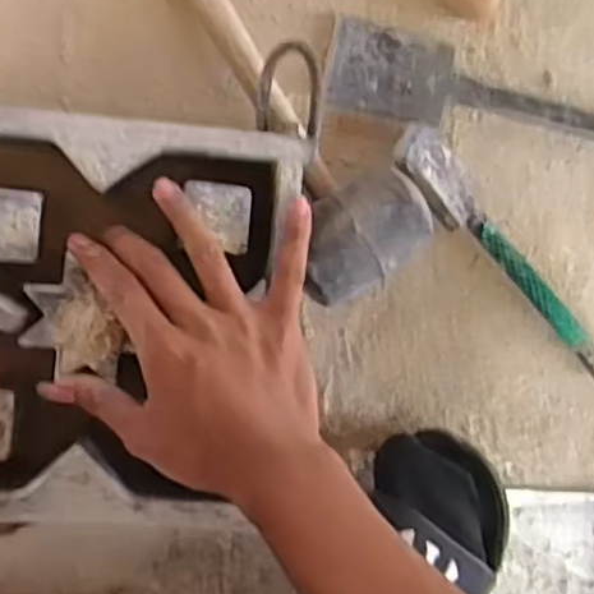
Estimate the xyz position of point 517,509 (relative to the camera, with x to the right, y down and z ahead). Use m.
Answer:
(0.167, 0.160, 0.647)

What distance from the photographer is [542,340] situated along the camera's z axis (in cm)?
65.2

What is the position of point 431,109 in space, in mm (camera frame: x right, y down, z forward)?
(102, -142, 629)

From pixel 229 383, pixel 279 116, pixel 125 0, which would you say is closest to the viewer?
pixel 229 383

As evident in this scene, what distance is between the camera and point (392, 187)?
560mm

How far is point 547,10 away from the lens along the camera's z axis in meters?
0.65

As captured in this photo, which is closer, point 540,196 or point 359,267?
point 359,267

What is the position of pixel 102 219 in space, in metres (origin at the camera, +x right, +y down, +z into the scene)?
(-0.126, -0.051, 0.540)

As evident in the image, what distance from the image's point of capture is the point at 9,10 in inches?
23.02

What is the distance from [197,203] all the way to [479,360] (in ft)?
0.92

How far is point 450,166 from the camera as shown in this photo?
2.003 feet

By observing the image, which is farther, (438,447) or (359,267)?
(438,447)

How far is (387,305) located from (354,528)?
0.25 metres

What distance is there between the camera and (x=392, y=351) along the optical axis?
637mm

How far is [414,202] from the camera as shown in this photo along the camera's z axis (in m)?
0.56

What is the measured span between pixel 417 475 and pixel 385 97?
280 millimetres

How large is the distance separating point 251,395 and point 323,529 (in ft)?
0.26

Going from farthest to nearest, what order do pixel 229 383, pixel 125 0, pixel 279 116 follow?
1. pixel 125 0
2. pixel 279 116
3. pixel 229 383

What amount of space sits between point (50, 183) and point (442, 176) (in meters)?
0.27

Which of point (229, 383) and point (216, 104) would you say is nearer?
point (229, 383)

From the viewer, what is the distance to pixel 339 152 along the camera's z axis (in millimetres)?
630

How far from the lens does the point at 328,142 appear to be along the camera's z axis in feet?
2.06

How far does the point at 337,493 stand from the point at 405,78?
13.22 inches
